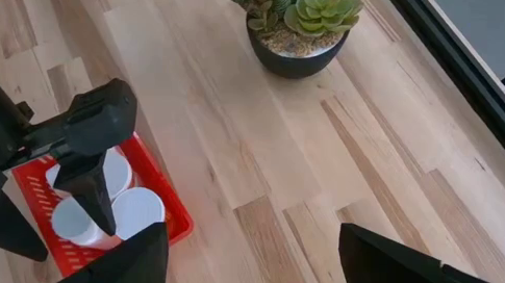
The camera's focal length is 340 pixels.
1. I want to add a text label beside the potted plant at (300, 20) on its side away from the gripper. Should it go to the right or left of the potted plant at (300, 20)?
Right
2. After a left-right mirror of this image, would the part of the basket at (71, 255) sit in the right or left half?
Right
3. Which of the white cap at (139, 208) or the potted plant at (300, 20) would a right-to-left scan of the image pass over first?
The potted plant
